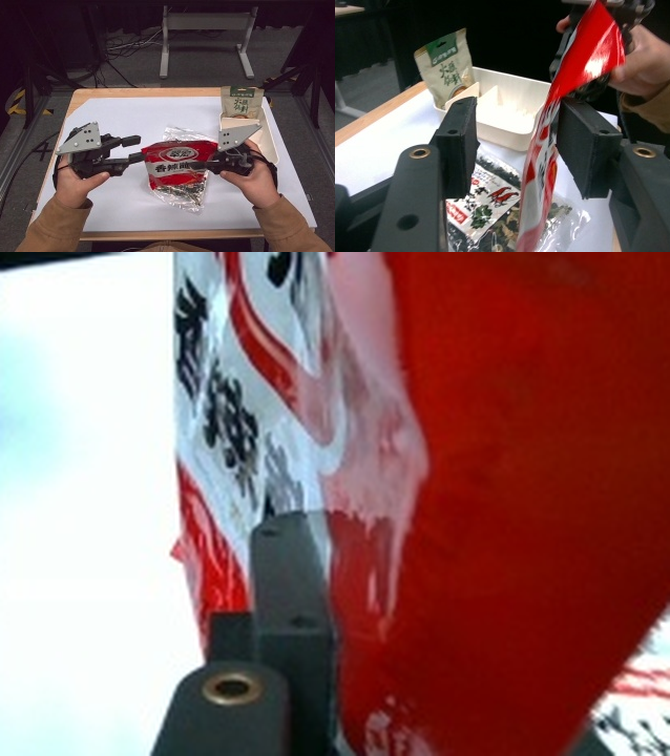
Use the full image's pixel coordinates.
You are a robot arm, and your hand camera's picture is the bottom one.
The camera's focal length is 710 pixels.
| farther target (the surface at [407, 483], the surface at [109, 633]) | the surface at [109, 633] |
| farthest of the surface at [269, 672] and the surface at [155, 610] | the surface at [155, 610] |
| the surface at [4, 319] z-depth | 43.9 cm |
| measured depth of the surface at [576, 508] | 4.7 cm |
